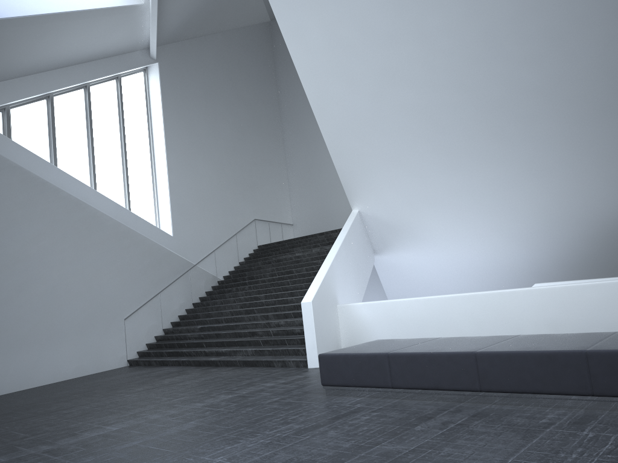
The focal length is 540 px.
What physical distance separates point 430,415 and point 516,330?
442cm

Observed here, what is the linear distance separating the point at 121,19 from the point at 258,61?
10357mm

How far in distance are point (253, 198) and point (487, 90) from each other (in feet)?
43.4

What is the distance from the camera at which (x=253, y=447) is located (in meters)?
5.17

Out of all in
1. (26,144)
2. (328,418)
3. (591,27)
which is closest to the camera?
(328,418)

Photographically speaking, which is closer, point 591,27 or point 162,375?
point 591,27

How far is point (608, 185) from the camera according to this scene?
34.9ft

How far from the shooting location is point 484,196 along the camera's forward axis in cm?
1270

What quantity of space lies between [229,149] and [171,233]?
5.21 metres

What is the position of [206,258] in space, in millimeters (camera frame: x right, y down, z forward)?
(-3568, 931, 18559)

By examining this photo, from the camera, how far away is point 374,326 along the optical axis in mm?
11394

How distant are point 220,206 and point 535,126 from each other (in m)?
12.2

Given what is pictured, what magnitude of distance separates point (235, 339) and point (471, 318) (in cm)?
589

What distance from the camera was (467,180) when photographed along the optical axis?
12.6 metres

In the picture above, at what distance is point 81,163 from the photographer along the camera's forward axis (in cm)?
1504

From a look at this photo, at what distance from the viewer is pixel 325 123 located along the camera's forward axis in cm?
1348

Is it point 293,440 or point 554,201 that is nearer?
point 293,440

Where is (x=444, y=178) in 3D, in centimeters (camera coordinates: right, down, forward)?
(327, -127, 1291)

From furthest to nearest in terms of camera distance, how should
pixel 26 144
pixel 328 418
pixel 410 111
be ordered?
pixel 26 144, pixel 410 111, pixel 328 418

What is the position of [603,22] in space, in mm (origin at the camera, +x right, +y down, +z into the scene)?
(4503, -3203, 8174)

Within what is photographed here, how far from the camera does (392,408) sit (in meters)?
6.16

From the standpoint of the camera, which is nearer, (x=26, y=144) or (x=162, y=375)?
(x=162, y=375)

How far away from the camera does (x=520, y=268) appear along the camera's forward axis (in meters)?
14.3
